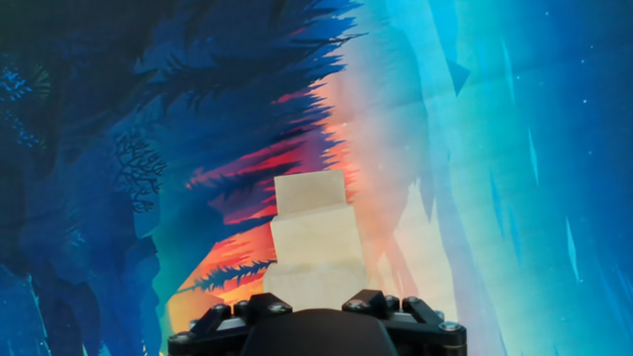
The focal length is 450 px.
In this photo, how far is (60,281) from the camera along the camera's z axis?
420 millimetres

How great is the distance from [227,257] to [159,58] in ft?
0.661

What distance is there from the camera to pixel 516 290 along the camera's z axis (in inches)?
17.49

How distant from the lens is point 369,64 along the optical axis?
0.440m

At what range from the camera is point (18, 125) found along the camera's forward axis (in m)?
0.422

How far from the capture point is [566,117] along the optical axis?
450 mm

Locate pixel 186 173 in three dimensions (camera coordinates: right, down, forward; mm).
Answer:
(-128, -11, 428)

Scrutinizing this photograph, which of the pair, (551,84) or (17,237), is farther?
(551,84)

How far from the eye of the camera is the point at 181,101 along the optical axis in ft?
1.408

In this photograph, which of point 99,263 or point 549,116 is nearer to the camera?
point 99,263

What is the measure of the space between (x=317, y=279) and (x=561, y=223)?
0.304 meters

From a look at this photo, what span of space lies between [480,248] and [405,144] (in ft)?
0.416

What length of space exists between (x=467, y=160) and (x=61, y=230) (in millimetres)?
395

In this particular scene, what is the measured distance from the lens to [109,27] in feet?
1.402

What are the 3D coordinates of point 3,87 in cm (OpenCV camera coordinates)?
(-30.0, -9.2, 42.2)

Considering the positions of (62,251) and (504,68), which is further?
(504,68)

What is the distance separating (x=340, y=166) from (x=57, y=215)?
10.66 inches

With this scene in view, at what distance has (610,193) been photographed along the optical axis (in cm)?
45.1

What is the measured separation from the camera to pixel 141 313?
42.4 cm

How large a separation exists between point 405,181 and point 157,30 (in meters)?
0.280

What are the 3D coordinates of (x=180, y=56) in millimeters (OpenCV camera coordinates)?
(-134, -123, 430)
